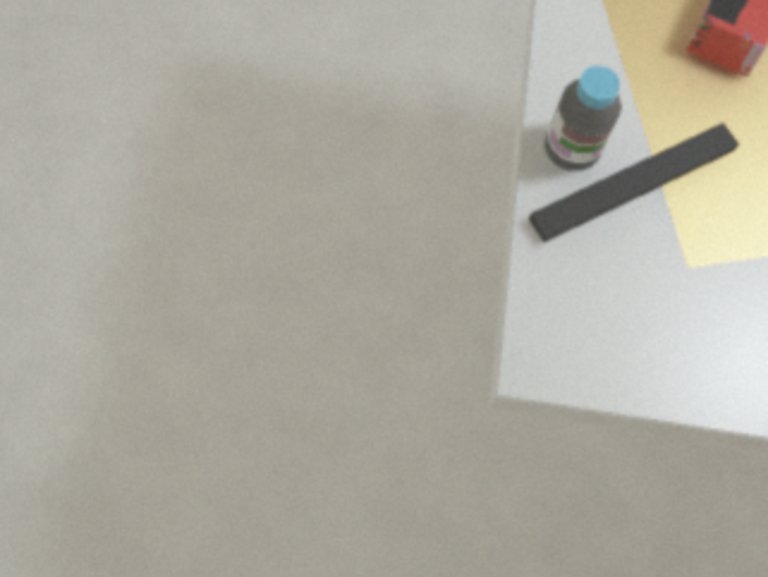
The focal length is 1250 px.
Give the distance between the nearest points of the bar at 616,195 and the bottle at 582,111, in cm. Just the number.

1.7

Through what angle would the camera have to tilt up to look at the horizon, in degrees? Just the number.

67

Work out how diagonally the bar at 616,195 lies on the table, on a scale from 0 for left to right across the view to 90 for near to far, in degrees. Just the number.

29

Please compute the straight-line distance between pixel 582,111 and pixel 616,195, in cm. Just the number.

8.4

